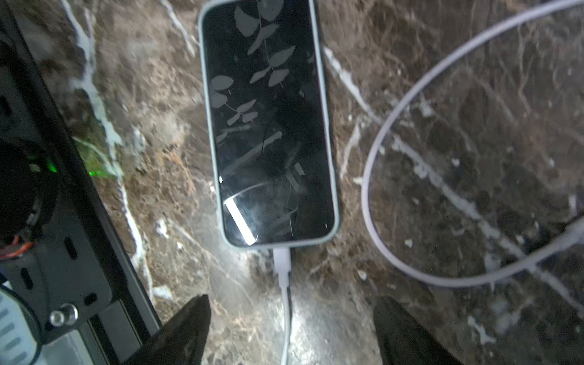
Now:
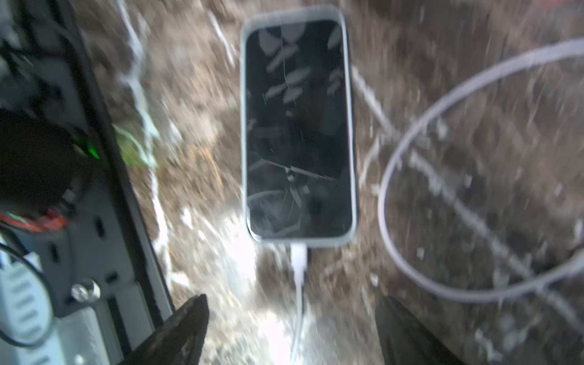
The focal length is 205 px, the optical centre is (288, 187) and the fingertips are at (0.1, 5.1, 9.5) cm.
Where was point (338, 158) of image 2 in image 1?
[315, 150]
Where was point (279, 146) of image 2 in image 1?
[250, 142]
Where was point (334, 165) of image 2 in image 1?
[311, 159]
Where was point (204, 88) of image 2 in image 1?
[166, 85]
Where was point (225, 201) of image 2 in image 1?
[200, 207]
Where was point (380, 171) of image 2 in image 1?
[362, 161]
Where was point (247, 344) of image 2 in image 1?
[237, 351]
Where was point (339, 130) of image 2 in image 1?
[314, 119]
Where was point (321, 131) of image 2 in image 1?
[294, 122]
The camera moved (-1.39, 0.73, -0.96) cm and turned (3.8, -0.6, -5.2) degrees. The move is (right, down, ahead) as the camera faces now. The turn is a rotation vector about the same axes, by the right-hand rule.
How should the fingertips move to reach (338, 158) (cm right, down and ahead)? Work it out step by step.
Same point in image 1: (315, 150)
Lens distortion: small
With the camera's turn undone = (315, 150) rotated by (-3.8, 0.6, 5.2) degrees = (320, 166)
Shift in x = 320 - 338 = -18 px
Pixels from centre = 320 - 288 = 32 px
Depth = (focal length * move right - pixels from centre * move ahead) / shift = (205 * (-1.39) - 32 * (-0.96)) / (-18) = (-284.95 - (-30.72)) / (-18) = -254.23 / (-18) = 14.1 cm
Right of the camera = (x - centre x) * depth / focal length = (338 - 288) * 14.1 / 205 = 3.4 cm
Down from the camera = (y - centre y) * depth / focal length = (158 - 187) * 14.1 / 205 = -2.0 cm
From the fingertips = (right, down, depth) - fingertips = (3.4, -2.0, 14.1) - (0.1, 5.1, 9.5) = (3.3, -7.1, 4.6) cm
Between the fingers? no
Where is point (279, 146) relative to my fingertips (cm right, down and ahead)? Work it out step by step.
Same point in image 1: (250, 142)
Lens distortion: small
With the camera's turn undone = (250, 142) rotated by (-3.8, 0.6, 5.2) degrees = (256, 153)
Shift in x = 256 - 279 = -23 px
Pixels from centre = 256 - 288 = -32 px
Depth = (focal length * move right - pixels from centre * move ahead) / shift = (205 * (-1.39) - (-32) * (-0.96)) / (-23) = (-284.95 - 30.72) / (-23) = -315.67 / (-23) = 13.7 cm
Right of the camera: about -0.6 cm
Down from the camera: about -2.5 cm
From the fingertips = (right, down, depth) - fingertips = (-0.6, -2.5, 13.7) - (0.1, 5.1, 9.5) = (-0.7, -7.6, 4.2) cm
Between the fingers? no
